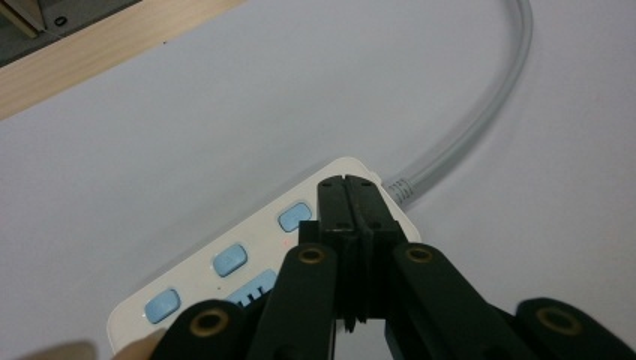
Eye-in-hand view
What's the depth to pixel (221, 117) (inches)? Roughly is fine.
I'd estimate 10 inches.

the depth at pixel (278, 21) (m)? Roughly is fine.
Maybe 0.28 metres.

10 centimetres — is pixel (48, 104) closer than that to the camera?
No

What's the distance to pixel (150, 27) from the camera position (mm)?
Pixel (150, 27) sits about 328 millimetres away.

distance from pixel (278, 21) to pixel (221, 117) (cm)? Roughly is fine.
Looks like 10 centimetres.

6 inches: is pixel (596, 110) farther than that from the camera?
Yes

